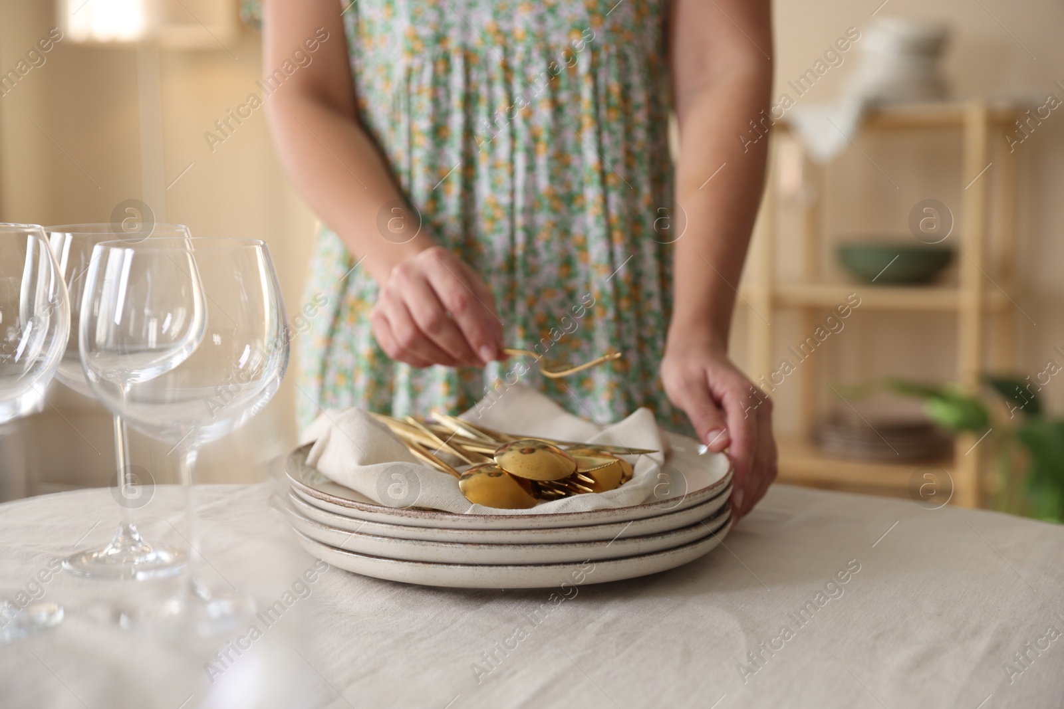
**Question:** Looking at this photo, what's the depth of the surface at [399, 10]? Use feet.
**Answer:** Approx. 4.5 ft.

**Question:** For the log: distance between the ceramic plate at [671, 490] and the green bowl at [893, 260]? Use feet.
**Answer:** Approx. 6.2 ft.

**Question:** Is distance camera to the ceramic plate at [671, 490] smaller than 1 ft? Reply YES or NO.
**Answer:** NO.

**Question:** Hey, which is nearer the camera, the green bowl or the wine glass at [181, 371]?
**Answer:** The wine glass.

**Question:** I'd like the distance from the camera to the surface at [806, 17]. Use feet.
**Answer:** Approx. 9.9 ft.

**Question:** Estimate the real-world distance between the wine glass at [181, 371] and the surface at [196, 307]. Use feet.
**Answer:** Approx. 0.1 ft.

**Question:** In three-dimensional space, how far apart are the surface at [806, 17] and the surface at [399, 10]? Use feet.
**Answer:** Approx. 6.0 ft.

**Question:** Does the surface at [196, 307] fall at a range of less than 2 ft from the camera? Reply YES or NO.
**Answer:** NO.

